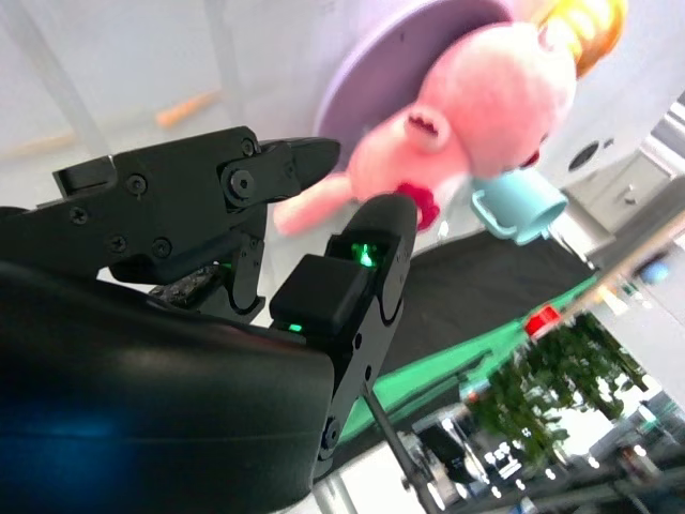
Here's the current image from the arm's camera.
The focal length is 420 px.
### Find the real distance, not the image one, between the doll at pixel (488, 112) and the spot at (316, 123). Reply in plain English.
From the doll at pixel (488, 112) to the spot at (316, 123) it is 5.0 inches.

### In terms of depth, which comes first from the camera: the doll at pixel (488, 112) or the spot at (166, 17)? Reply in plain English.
Depth-wise, of the doll at pixel (488, 112) and the spot at (166, 17), the nearer is the spot at (166, 17).

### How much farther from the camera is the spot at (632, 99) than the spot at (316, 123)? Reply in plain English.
From the viewpoint, the spot at (632, 99) is farther than the spot at (316, 123) by approximately 11.9 inches.

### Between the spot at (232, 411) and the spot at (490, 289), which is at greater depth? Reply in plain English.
Of the pair the spot at (232, 411) and the spot at (490, 289), the one farther out is the spot at (490, 289).

